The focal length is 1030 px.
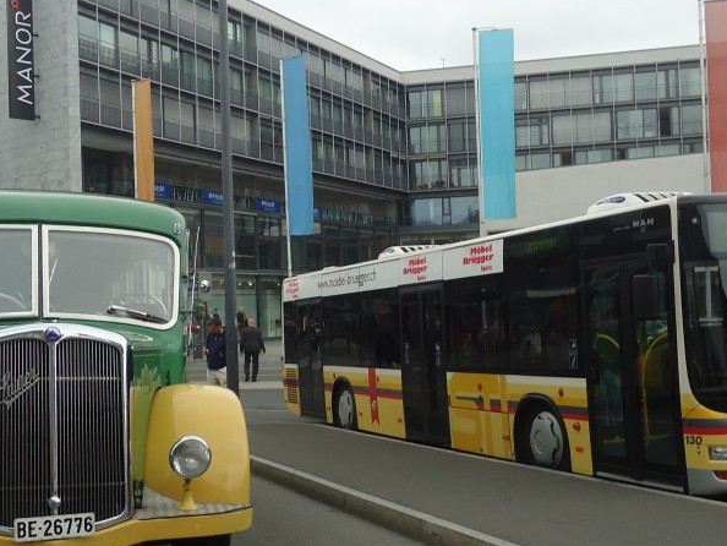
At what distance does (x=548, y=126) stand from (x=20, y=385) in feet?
209

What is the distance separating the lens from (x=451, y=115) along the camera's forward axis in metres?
70.5

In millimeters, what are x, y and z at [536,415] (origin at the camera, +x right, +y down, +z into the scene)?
(1950, 1609, 11690)

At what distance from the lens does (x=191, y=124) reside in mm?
50082

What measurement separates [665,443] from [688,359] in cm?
88

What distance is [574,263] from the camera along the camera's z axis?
10.8m

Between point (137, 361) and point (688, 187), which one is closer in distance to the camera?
point (137, 361)

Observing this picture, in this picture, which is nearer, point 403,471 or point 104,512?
point 104,512

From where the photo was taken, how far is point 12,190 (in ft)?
23.4

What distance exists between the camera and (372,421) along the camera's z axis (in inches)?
614

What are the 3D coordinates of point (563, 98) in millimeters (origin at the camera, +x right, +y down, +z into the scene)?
(12765, -11137, 66547)

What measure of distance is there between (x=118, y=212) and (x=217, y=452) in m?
2.21

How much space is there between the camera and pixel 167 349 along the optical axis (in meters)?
7.10

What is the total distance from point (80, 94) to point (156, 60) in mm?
5764

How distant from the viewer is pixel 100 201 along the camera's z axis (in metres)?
7.47

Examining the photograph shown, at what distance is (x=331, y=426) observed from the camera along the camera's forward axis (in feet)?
56.1

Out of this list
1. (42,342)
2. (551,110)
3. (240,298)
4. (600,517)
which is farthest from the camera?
(551,110)

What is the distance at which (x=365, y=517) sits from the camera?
30.3 ft

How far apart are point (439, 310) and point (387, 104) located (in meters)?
56.1

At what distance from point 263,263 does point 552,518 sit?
49.2 m

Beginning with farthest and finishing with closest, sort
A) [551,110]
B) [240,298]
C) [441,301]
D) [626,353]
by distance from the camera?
[551,110] > [240,298] > [441,301] > [626,353]

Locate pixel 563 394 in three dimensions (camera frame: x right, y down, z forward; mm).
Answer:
(2103, 1282, 10916)

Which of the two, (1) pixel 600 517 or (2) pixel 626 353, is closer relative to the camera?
(1) pixel 600 517
